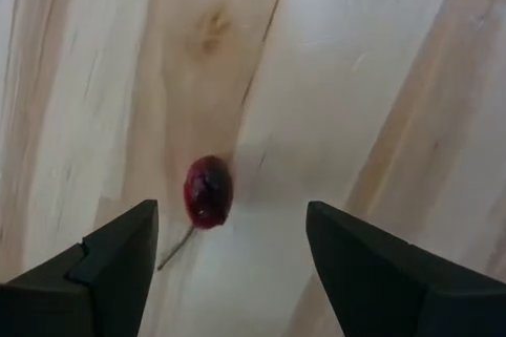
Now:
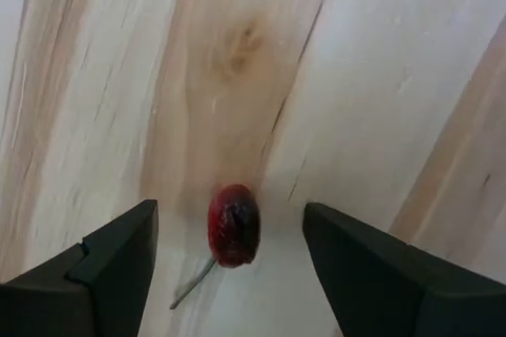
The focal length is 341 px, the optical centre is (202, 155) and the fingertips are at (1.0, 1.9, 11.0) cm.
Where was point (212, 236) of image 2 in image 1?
[189, 199]
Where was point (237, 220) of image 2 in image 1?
[210, 187]
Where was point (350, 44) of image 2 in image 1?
[308, 25]
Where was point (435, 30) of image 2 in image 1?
[383, 11]
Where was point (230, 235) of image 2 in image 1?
[203, 200]
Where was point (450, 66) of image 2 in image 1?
[399, 44]
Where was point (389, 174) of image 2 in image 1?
[347, 146]
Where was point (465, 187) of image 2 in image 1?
[416, 154]
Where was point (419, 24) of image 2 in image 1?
[369, 6]
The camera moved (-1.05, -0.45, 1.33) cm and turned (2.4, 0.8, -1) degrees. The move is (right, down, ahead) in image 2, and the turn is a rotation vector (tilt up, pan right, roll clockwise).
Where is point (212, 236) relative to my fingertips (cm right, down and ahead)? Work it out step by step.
In image 1: (189, 199)
Lens distortion: small
Corrected for the turn = (189, 199) rotated by (-2.4, -0.8, 1) degrees = (183, 213)
Shift in x = 183 − 212 = -29 px
Pixels from centre = 183 − 202 = -19 px
Depth = (focal length × move right − pixels from centre × move ahead) ÷ shift = (341 × (-1.05) − (-19) × 1.33) ÷ (-29) = (-358.05 − (-25.27)) ÷ (-29) = -332.78 ÷ (-29) = 11.5 cm
Right of the camera = (x − centre x) × depth ÷ focal length = (212 − 202) × 11.5 ÷ 341 = 0.3 cm
Down from the camera = (y − centre y) × depth ÷ focal length = (236 − 155) × 11.5 ÷ 341 = 2.7 cm
Offset = (right, down, depth) − fingertips = (0.3, 2.7, 11.5) − (1.0, 1.9, 11.0) = (-0.7, 0.8, 0.5) cm
If I closed now, would that point be between the fingertips? yes
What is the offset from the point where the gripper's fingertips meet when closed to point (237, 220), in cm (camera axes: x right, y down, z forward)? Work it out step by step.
In image 1: (210, 187)
Lens distortion: small
Corrected for the turn = (210, 187) rotated by (-2.4, -0.8, 1) degrees = (205, 202)
Shift in x = 205 − 237 = -32 px
Pixels from centre = 205 − 202 = 3 px
Depth = (focal length × move right − pixels from centre × move ahead) ÷ shift = (341 × (-1.05) − 3 × 1.33) ÷ (-32) = (-358.05 − 3.99) ÷ (-32) = -362.04 ÷ (-32) = 11.3 cm
Right of the camera = (x − centre x) × depth ÷ focal length = (237 − 202) × 11.3 ÷ 341 = 1.2 cm
Down from the camera = (y − centre y) × depth ÷ focal length = (220 − 155) × 11.3 ÷ 341 = 2.2 cm
Offset = (right, down, depth) − fingertips = (1.2, 2.2, 11.3) − (1.0, 1.9, 11.0) = (0.2, 0.3, 0.3) cm
If I closed now, would that point be between the fingertips? yes
